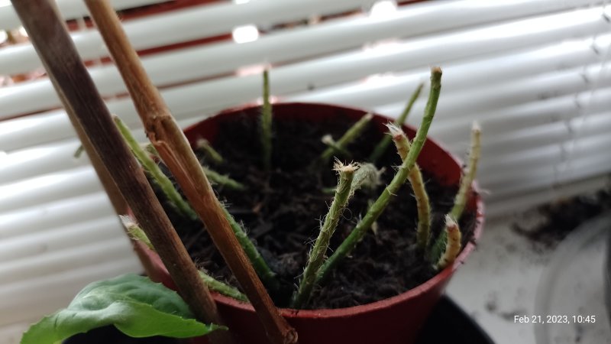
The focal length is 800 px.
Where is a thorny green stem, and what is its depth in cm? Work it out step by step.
Position in the image: (392, 185)
Edges: (317, 281), (441, 69)
Size in pixels = √((441 − 317)² + (281 − 69)²) = 246 px
True size ≈ 7.8 cm
Depth = focal length × true size / size in pixels = 800 × 7.8 / 246 = 25.4 cm
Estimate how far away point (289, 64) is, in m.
0.364
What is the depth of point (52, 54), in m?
0.188
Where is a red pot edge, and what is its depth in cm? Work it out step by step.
Position in the image: (366, 306)
Edges: (137, 248), (473, 248)
Size in pixels = 473 − 137 = 336 px
True size ≈ 10.8 cm
Depth = focal length × true size / size in pixels = 800 × 10.8 / 336 = 25.7 cm
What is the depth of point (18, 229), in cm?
37.3
